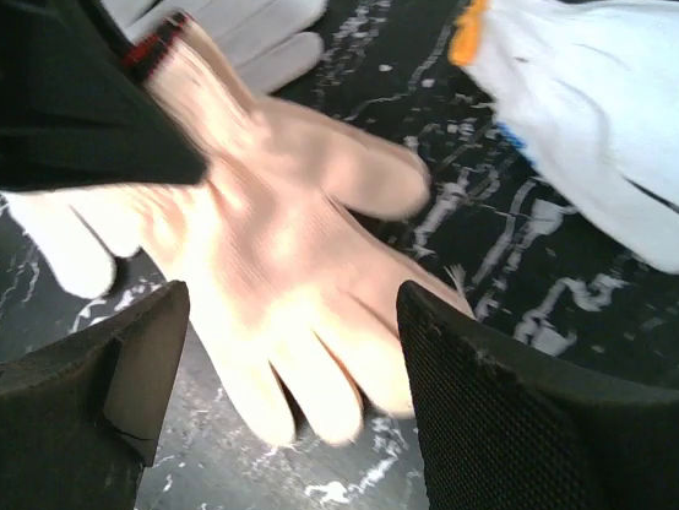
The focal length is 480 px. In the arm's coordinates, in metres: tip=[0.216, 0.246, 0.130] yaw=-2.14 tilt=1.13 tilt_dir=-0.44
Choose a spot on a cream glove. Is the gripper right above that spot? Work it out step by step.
Cream glove: at (293, 287)
Where the gripper would land: (344, 313)
Offset right in the picture ≈ -0.023 m
Offset up in the picture ≈ 0.012 m
Picture right, in the arm's axes = (cos(yaw), sin(yaw)) = (cos(-2.14), sin(-2.14)) = (-0.539, -0.842)
Picture up, in the arm's axes = (-sin(yaw), cos(yaw)) = (0.842, -0.539)
Move = offset right * picture right + offset up * picture up = -0.023 * (-0.539, -0.842) + 0.012 * (0.842, -0.539) = (0.023, 0.013) m
New position = tip + move = (0.216, 0.246) + (0.023, 0.013) = (0.239, 0.259) m
Distance to move = sqrt(0.023^2 + 0.013^2) = 0.026 m
Lined up (within 0.02 m)? 0.026 >= 0.02, so no
